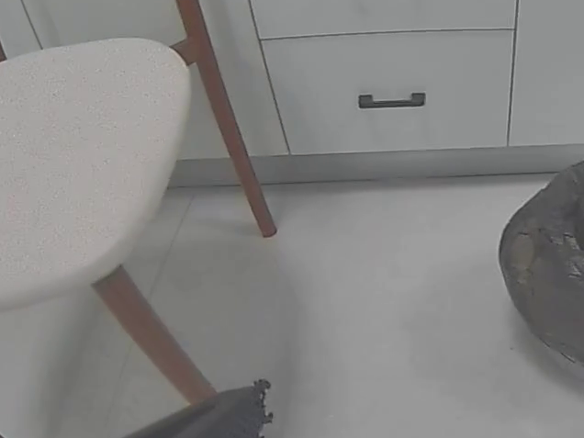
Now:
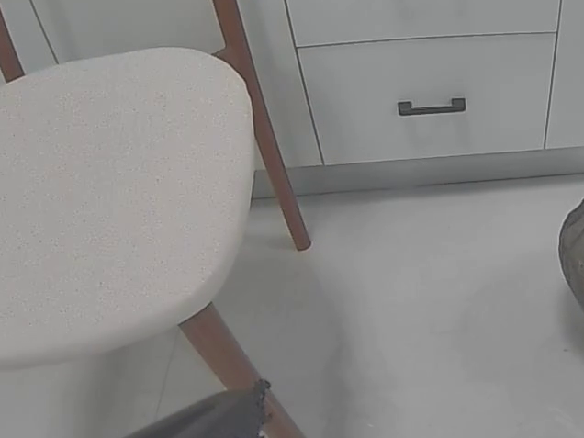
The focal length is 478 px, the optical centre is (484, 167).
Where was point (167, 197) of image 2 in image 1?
[93, 176]
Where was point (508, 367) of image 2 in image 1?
[453, 363]
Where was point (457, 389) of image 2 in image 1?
[400, 381]
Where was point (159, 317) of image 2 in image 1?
[67, 281]
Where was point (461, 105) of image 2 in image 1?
[421, 99]
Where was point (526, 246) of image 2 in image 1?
[484, 243]
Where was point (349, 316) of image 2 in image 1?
[304, 304]
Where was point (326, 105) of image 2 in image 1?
[289, 97]
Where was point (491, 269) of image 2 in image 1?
[448, 264]
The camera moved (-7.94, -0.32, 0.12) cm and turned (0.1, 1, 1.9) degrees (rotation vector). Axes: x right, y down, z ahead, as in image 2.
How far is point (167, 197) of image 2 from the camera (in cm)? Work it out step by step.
In image 1: (93, 176)
Lens distortion: too large to triangulate
Estimated depth ≈ 28.1 cm
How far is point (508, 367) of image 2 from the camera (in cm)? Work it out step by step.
In image 1: (453, 363)
Lens distortion: too large to triangulate
Estimated depth ≈ 63.6 cm
